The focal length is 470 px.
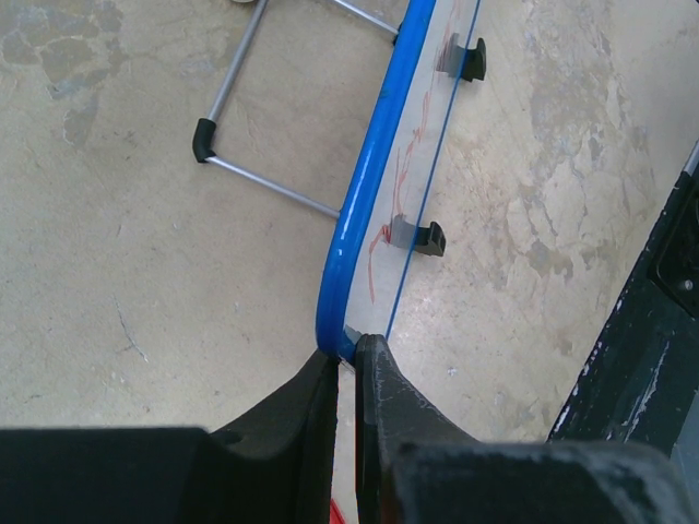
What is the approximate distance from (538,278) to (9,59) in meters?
0.371

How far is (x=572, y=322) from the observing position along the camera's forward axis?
1.206 ft

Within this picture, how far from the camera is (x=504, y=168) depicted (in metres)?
0.369

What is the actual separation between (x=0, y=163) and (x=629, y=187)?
47.0 cm

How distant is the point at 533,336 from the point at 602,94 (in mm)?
246

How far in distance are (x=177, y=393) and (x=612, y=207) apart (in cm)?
37.9

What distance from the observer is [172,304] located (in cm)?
27.3

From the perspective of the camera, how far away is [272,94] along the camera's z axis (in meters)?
0.314

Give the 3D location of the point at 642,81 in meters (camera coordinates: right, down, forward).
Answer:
(0.292, -0.180, 0.446)

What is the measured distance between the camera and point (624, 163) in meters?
0.419

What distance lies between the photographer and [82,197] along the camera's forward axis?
0.877 feet

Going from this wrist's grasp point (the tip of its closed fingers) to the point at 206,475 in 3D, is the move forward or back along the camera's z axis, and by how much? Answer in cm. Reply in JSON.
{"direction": "back", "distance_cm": 11.4}

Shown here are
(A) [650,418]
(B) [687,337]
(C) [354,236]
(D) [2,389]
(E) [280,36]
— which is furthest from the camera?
(B) [687,337]

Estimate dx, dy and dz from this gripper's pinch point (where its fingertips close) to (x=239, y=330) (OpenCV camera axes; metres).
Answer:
(-0.067, 0.015, 0.134)

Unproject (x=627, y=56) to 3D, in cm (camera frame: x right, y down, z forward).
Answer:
(27.5, -20.4, 44.5)

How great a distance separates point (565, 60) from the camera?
0.414 meters

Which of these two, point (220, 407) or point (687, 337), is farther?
point (687, 337)

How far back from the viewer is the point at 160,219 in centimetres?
27.8

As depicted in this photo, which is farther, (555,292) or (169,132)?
(555,292)

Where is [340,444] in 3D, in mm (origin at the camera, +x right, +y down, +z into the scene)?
(-2, 38, 96)

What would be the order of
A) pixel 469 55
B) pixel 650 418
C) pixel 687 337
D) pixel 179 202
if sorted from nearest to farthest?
pixel 179 202 → pixel 469 55 → pixel 650 418 → pixel 687 337

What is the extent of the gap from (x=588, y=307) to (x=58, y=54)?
40.7cm

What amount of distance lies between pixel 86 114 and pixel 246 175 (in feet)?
0.304

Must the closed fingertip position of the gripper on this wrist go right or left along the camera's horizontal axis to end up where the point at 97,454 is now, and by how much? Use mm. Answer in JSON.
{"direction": "left", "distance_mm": 19}

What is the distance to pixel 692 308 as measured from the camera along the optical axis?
0.408 metres

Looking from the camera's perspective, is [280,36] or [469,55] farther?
[469,55]

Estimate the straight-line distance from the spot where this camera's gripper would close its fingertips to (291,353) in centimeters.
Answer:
14.9
